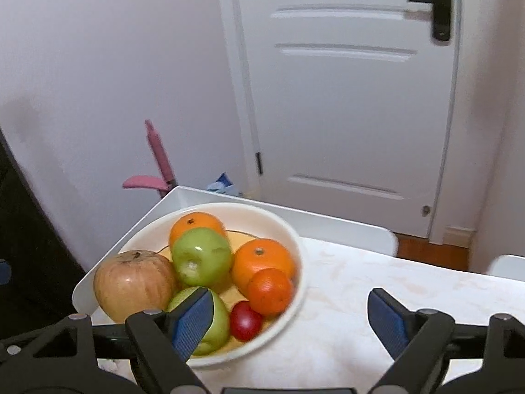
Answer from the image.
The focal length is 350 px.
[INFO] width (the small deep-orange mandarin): 3.8 cm
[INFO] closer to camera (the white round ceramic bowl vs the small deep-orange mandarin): the small deep-orange mandarin
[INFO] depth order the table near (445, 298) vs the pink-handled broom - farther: the pink-handled broom
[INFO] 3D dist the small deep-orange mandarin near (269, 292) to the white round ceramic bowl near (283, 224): 10.5 cm
